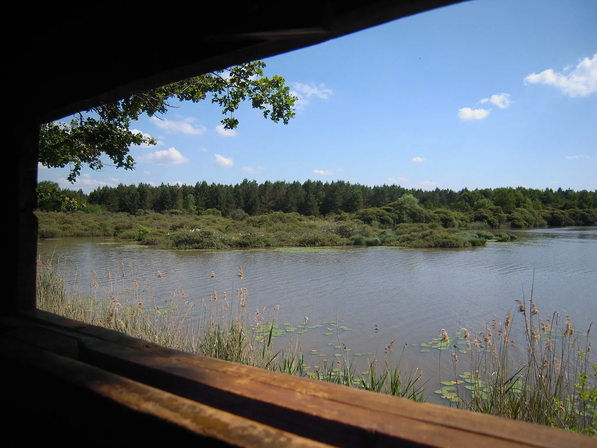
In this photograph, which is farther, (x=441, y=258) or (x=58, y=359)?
(x=441, y=258)

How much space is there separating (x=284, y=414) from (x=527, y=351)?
18.6ft

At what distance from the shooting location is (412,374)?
15.3 feet

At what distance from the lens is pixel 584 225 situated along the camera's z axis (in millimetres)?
33094

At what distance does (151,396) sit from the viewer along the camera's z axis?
2.88 feet

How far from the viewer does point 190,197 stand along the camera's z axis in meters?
42.0

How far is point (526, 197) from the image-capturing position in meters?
41.5

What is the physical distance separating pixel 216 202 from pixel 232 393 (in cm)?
4353

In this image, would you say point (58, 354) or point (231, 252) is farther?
point (231, 252)

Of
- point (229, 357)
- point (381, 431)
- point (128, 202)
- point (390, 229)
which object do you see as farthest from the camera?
point (128, 202)

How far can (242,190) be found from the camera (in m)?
45.1

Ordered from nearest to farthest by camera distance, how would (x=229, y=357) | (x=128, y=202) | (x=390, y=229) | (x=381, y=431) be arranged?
(x=381, y=431), (x=229, y=357), (x=390, y=229), (x=128, y=202)

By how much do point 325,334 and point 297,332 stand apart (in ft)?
1.44

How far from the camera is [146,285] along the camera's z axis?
9430 millimetres

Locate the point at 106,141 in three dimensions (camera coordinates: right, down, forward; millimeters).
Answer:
(-2842, -1219, 5938)

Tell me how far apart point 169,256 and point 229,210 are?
26542mm

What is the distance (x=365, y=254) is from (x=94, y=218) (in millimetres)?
23785

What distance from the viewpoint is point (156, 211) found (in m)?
43.3

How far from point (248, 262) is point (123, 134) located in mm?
8674

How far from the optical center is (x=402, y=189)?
5731cm

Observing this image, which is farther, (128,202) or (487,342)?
(128,202)

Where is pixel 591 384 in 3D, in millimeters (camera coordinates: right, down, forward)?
(3300, 1805, 4520)

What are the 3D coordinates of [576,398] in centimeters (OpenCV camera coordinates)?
(257, 161, 370)
